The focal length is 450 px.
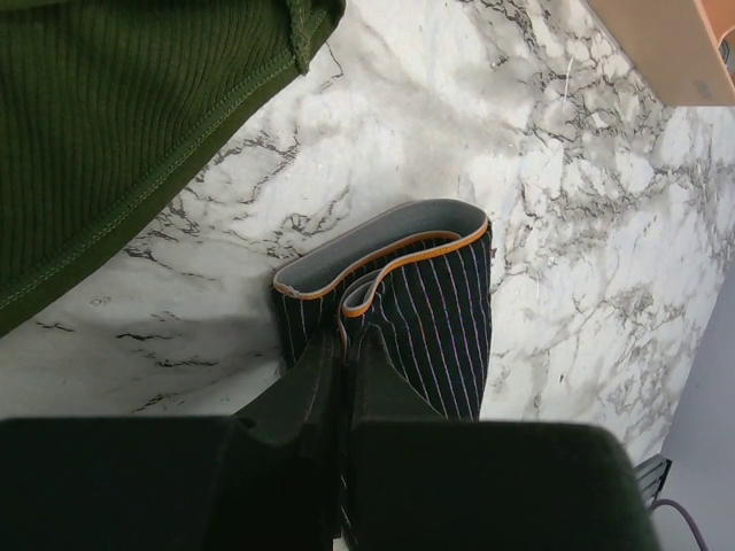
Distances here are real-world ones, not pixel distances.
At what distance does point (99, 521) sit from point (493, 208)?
19.9 centimetres

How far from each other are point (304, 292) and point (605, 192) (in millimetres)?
230

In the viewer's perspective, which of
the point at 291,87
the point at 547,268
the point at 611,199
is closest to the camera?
the point at 291,87

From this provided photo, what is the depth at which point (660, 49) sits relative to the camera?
9.38 inches

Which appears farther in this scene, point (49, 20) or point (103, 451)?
point (49, 20)

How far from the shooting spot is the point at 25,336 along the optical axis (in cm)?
10.1

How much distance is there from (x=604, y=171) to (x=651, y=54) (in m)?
0.07

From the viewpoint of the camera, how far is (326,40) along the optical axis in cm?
13.0

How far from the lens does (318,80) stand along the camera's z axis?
0.433ft

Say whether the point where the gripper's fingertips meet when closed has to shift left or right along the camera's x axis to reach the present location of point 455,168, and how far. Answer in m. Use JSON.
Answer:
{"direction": "right", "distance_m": 0.041}

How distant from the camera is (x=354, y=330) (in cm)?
13.4

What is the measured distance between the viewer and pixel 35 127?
0.09 meters

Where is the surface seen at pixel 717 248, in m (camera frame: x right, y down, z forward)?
(0.418, -0.039, 0.538)

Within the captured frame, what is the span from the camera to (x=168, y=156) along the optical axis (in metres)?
0.11

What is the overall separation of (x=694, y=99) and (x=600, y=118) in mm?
88

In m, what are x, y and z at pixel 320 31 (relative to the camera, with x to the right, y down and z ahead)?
(-0.014, -0.069, 0.124)

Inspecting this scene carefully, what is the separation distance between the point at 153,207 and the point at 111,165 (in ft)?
0.04

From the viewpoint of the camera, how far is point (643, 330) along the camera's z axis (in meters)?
0.42

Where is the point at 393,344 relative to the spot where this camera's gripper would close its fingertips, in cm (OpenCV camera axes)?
(1.4, 0.2, 0.0)

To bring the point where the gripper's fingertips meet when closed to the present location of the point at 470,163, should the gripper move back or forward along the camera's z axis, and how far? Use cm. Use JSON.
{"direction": "forward", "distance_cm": 3.9}

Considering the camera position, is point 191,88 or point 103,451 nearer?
point 103,451

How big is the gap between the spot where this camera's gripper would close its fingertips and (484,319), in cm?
5.3

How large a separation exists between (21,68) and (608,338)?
390 mm

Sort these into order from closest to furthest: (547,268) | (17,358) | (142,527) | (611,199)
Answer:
(142,527)
(17,358)
(547,268)
(611,199)

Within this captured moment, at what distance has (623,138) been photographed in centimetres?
28.0

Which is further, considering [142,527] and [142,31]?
[142,31]

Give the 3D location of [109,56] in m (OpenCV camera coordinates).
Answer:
(-0.053, -0.046, 0.091)
